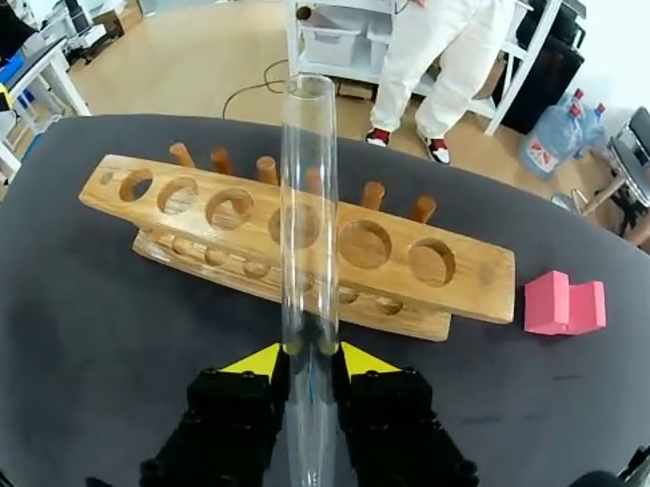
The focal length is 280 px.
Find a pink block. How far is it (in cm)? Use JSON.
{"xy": [547, 303], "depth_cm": 15.9}
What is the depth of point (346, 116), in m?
1.325
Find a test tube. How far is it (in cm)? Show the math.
Location: (307, 159)
Opposite edges: (282, 296), (337, 296)
Span in the image = 337 - 282 = 55 px
True span ≈ 2.0 cm
Depth = focal length · true span / span in the image = 280 · 2.0 / 55 = 10.2 cm
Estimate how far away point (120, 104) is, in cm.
145.7
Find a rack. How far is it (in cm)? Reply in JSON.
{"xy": [361, 67], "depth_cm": 123.7}
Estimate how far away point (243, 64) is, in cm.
154.8
